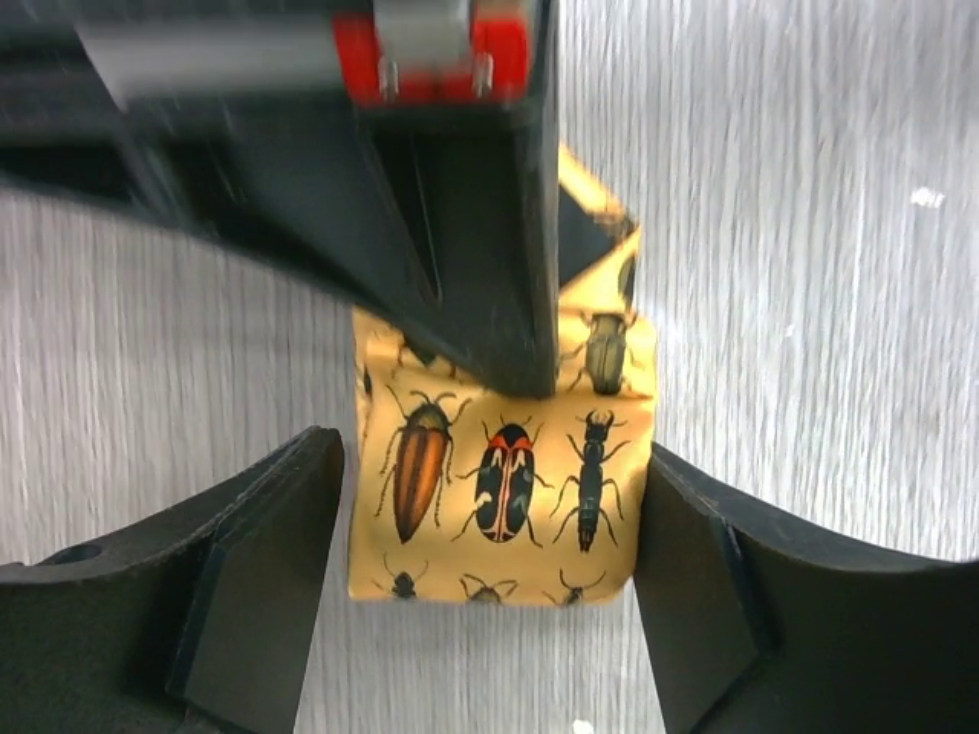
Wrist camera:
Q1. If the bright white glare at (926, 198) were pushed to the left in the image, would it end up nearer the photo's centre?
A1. Yes.

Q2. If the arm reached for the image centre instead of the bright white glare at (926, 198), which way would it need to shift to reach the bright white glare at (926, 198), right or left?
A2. Right.

